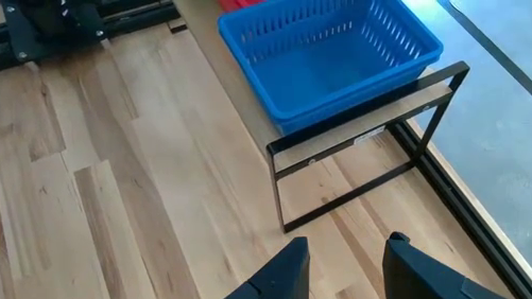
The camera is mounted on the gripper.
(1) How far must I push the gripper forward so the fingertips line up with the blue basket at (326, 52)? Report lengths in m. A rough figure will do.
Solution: 0.28 m
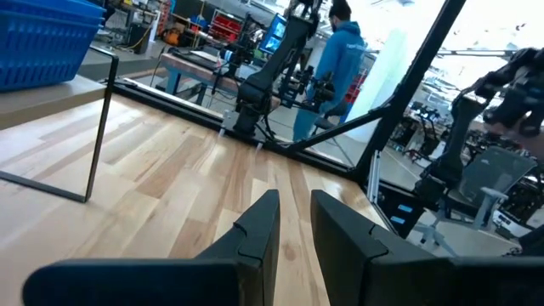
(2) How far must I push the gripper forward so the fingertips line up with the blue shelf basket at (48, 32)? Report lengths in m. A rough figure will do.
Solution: 0.11 m
